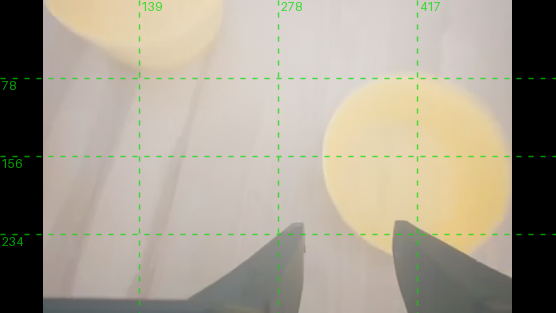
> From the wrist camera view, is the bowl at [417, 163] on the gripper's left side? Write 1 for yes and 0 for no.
0
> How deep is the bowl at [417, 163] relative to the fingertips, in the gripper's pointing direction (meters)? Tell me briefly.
The bowl at [417, 163]: 0.132 m.
